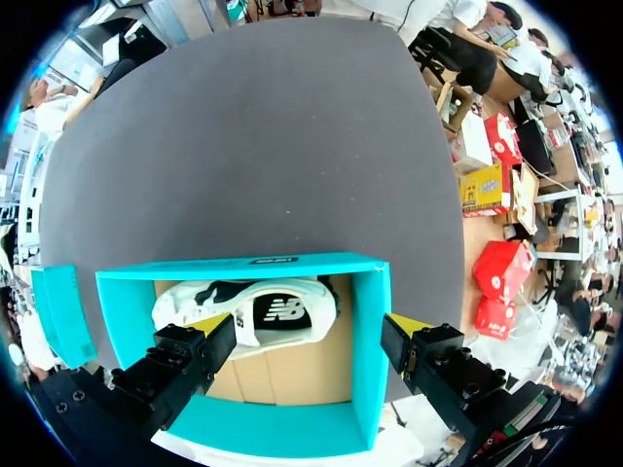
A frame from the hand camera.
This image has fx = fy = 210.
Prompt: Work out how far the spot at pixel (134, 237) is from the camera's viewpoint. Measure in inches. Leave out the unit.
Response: 12.0

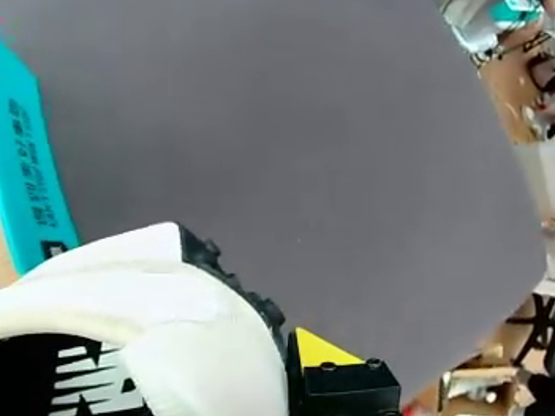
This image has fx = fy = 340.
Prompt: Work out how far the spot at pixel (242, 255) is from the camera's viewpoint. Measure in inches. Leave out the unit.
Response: 14.1

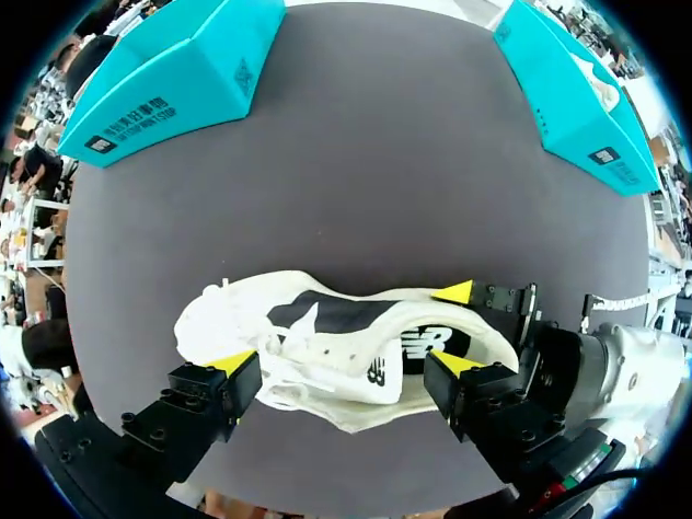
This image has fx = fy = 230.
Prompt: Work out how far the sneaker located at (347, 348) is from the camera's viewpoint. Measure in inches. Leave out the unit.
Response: 5.0

